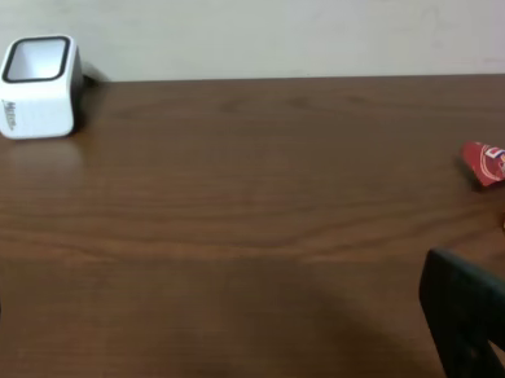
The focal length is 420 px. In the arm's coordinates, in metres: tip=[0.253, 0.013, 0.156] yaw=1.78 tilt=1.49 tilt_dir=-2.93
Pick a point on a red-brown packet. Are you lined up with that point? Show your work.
Red-brown packet: at (500, 165)
Going straight down, the gripper lands: below the picture
Gap right in the picture ≈ 0.252 m
Gap up in the picture ≈ 0.238 m
Picture right, in the arm's axes = (cos(yaw), sin(yaw)) = (cos(1.78), sin(1.78)) = (-0.208, 0.978)
Picture up, in the arm's axes = (-sin(yaw), cos(yaw)) = (-0.978, -0.208)
Move = gap right × picture right + gap up × picture up = 0.252 × (-0.208, 0.978) + 0.238 × (-0.978, -0.208) = (-0.285, 0.197) m
Goal = tip + move = (0.253, 0.013) + (-0.285, 0.197) = (-0.032, 0.210) m
Length of the move = √((-0.285)² + 0.197²) = 0.346 m
Lined up (within 0.02 m)? 0.346 ≥ 0.02, so no
